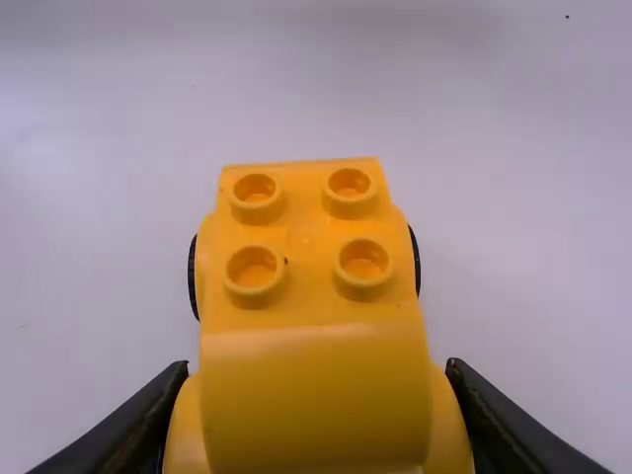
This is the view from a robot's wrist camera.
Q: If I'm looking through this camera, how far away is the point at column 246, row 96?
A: 0.19m
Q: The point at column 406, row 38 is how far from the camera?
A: 0.23m
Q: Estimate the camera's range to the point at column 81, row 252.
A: 0.13m
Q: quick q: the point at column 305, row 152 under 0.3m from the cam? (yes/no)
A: Yes
